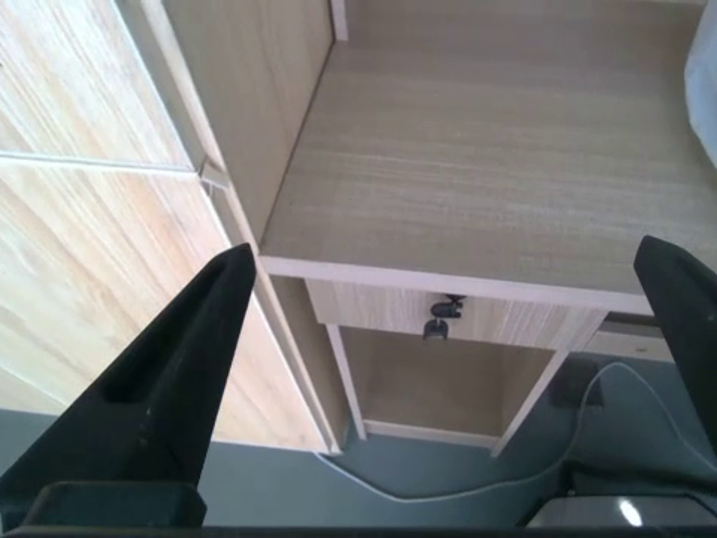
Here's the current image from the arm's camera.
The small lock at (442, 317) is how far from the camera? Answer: Around 44.6 cm.
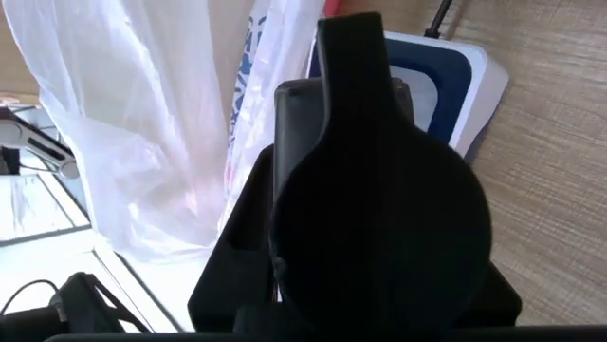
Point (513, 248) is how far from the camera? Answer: Around 17.8 cm.
